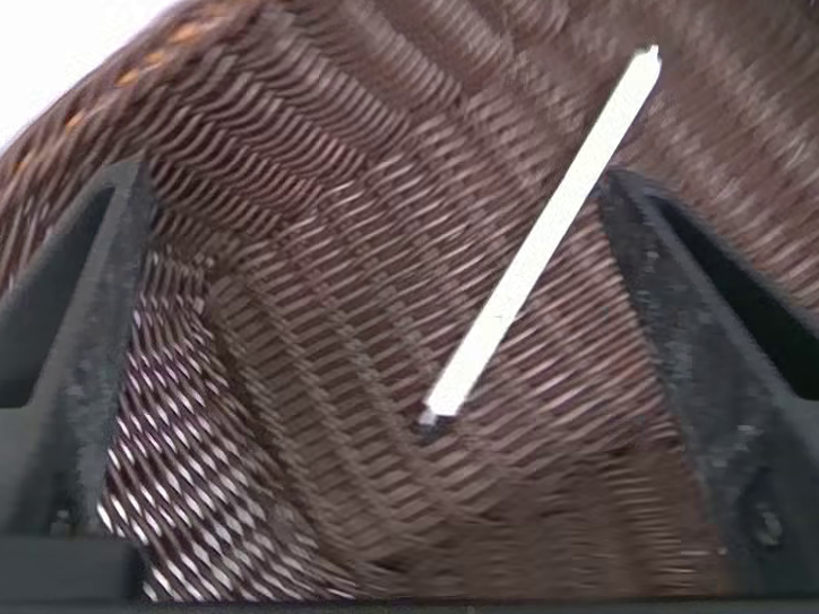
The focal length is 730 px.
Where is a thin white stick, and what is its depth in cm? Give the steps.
Pixel: (544, 235)
Edges: (425, 431), (657, 52)
Size in pixels = sqrt((657 - 425)**2 + (431 - 52)**2) = 444 px
Physical size ~ 14.8 cm
Distance from the camera = focal length * physical size / size in pixels = 730 * 14.8 / 444 = 24.3 cm
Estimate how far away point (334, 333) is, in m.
0.267
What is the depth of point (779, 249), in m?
0.217
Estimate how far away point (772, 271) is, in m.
0.216
